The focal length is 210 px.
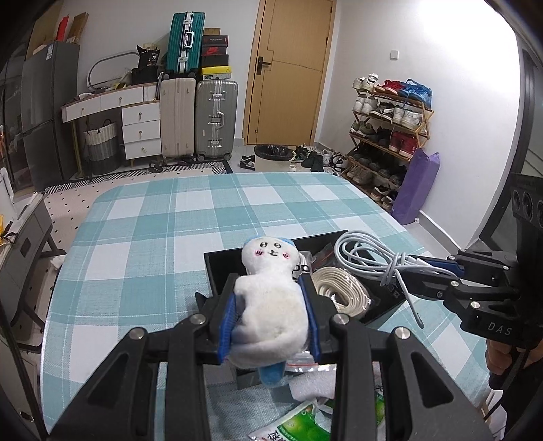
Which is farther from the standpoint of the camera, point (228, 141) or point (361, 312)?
point (228, 141)

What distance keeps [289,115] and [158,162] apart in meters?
1.560

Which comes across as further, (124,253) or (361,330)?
(124,253)

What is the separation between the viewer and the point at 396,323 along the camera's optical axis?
0.224 metres

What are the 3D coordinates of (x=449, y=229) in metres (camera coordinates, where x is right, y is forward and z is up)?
(1.303, 1.100, -0.026)

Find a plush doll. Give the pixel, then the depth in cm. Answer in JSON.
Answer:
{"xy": [271, 299], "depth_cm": 9.1}

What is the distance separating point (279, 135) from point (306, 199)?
2148mm

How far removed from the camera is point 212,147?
168.2 centimetres

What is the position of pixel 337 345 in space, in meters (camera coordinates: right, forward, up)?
(0.026, 0.069, -0.047)

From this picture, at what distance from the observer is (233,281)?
10.6 cm

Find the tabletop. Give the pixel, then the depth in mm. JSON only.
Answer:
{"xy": [152, 237], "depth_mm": 299}

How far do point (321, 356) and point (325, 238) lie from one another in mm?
190

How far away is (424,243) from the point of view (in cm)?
115.7

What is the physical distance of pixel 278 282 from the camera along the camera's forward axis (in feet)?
0.332

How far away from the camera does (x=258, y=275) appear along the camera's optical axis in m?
0.106

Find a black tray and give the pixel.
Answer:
(217, 271)

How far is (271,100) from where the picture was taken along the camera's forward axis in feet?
6.694

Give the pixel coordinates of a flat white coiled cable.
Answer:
(339, 288)

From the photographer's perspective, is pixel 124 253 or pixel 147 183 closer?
pixel 124 253

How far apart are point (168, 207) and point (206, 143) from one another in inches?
58.71

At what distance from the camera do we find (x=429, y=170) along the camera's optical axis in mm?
1059
